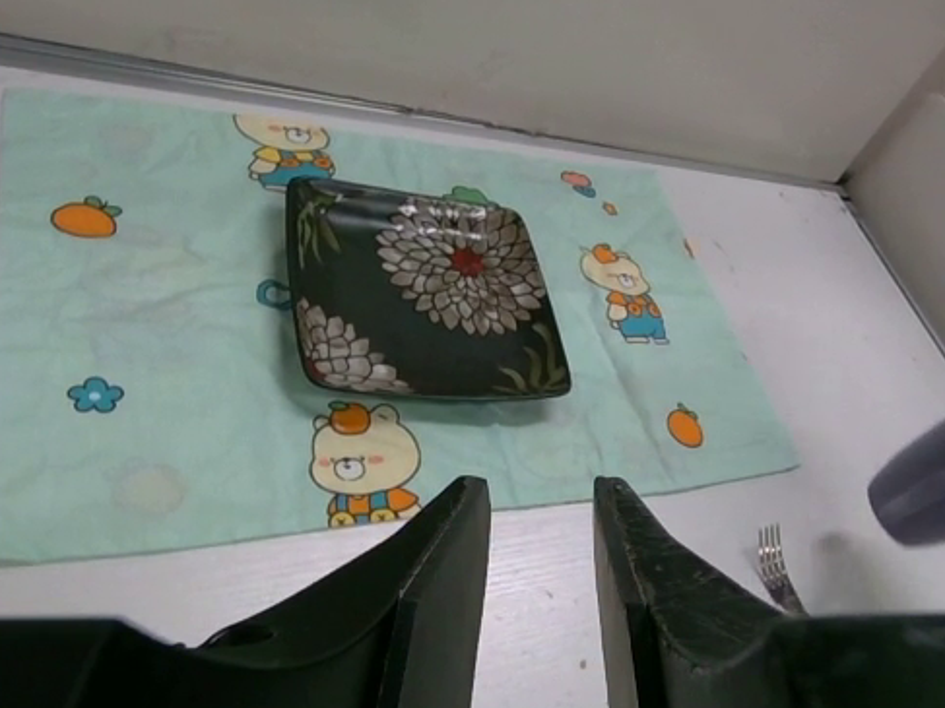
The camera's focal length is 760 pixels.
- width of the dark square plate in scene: 194 mm
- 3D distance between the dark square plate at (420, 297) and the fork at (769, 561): 326 mm
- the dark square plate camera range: 561 mm
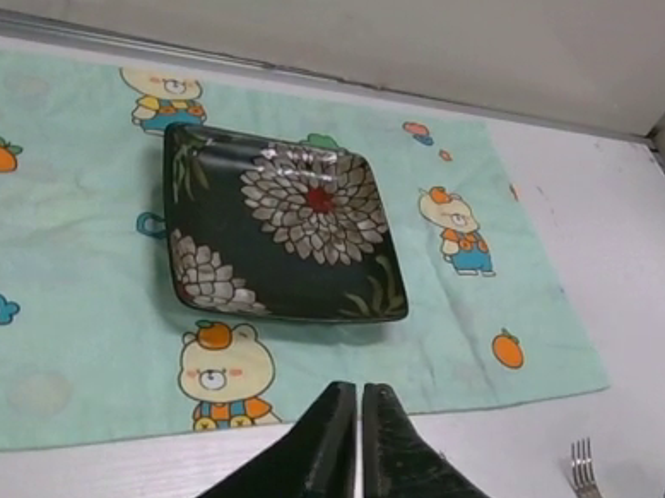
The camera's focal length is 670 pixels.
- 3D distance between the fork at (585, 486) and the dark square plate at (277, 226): 338 mm
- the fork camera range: 558 mm
